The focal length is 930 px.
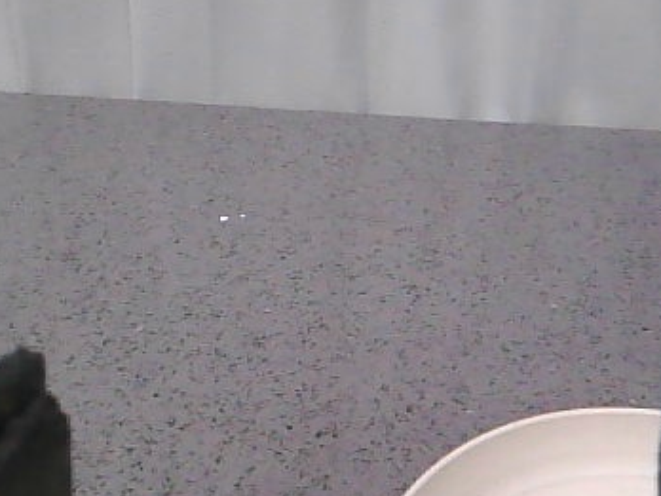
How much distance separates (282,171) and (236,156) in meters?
0.041

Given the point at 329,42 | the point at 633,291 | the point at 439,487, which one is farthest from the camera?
the point at 329,42

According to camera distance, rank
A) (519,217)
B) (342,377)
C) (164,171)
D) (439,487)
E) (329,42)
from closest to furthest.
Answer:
(439,487) → (342,377) → (519,217) → (164,171) → (329,42)

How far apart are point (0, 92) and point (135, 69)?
0.112 metres

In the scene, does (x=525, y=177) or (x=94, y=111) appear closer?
(x=525, y=177)

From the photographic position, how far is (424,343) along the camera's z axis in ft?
1.553

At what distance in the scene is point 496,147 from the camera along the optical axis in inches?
27.11

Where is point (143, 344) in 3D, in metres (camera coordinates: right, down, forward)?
(-0.092, 0.048, 0.471)

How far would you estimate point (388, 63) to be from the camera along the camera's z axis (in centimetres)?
72.0

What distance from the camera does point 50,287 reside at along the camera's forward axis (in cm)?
51.5

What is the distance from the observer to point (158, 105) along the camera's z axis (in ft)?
2.449

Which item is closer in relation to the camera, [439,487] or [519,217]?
[439,487]

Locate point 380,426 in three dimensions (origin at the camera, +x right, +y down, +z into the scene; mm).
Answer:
(23, 80, 421)

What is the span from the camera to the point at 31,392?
0.094m

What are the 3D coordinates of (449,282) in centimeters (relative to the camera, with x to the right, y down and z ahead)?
(6.7, 1.9, 52.5)

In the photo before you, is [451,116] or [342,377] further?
[451,116]

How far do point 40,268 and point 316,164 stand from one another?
207 millimetres

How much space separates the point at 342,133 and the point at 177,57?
0.144 meters

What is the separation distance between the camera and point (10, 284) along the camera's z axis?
518mm

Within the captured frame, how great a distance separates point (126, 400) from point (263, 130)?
1.043ft

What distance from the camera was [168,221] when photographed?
0.581 m

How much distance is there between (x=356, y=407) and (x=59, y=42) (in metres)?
0.441

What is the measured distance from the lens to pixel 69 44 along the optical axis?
73.4cm
